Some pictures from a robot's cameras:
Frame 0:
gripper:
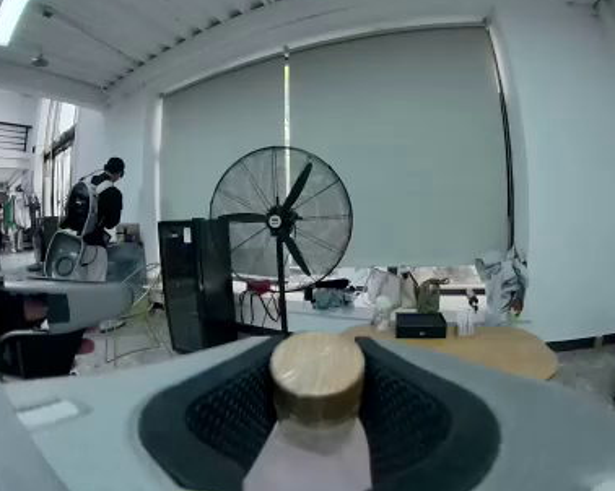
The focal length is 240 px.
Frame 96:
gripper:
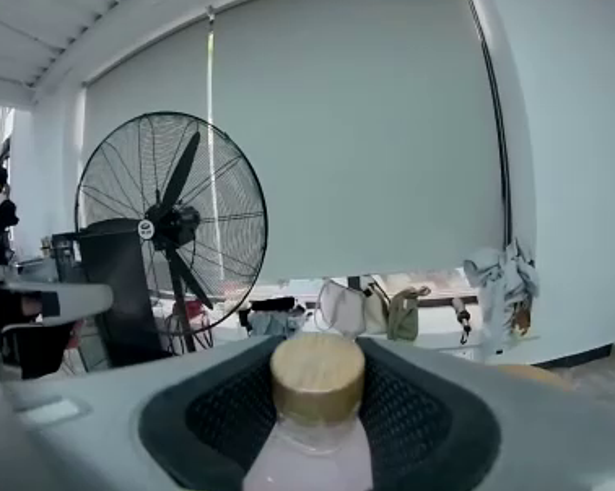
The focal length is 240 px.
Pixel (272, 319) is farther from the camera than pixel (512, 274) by 0.42 m.
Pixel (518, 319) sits 0.93 m from the camera.
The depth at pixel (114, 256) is 1.18 m.
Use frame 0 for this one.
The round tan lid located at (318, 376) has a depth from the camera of 0.09 m.
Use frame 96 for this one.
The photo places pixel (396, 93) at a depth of 1.12 m.
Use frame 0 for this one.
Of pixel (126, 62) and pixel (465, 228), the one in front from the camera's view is pixel (465, 228).
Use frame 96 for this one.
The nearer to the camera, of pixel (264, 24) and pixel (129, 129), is pixel (129, 129).
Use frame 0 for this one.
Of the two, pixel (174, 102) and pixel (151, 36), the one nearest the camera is pixel (151, 36).
